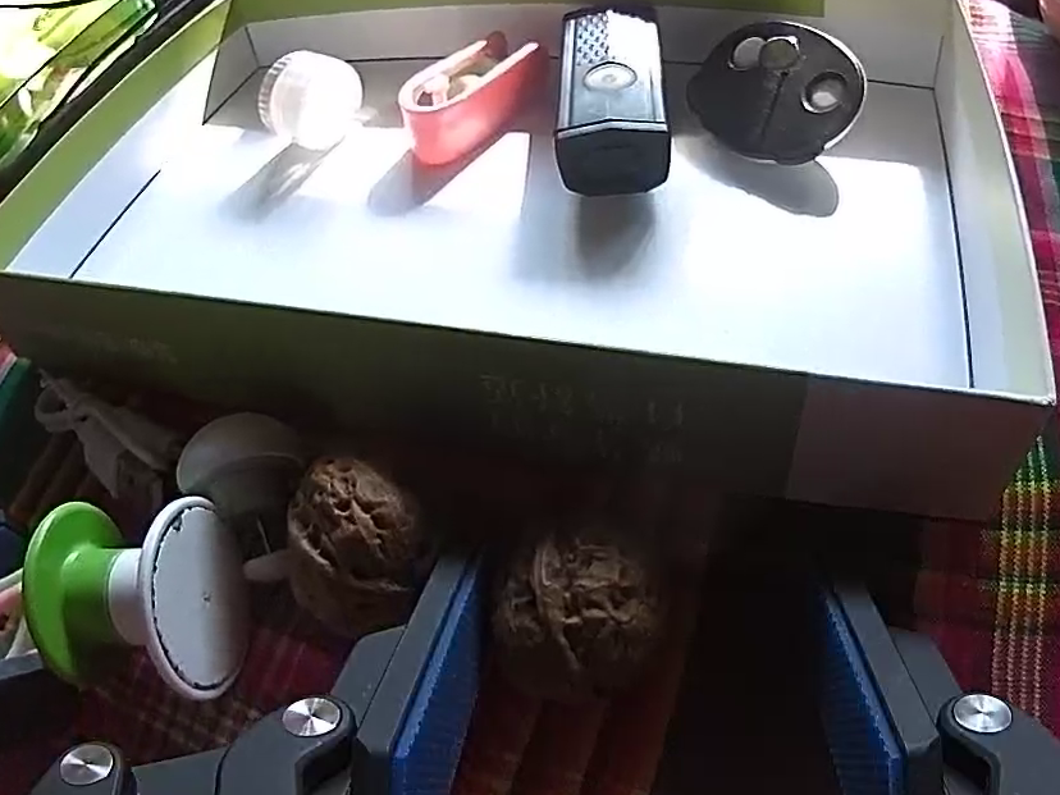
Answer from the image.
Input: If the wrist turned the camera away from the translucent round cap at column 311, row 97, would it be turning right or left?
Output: Right.
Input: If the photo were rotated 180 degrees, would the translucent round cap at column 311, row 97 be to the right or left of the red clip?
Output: Right.
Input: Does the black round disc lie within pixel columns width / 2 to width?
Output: Yes.
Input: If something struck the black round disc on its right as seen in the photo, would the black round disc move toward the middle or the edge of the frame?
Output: The middle.
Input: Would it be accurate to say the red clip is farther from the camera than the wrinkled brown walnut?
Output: Yes.
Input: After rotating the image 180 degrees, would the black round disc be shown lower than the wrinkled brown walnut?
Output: Yes.
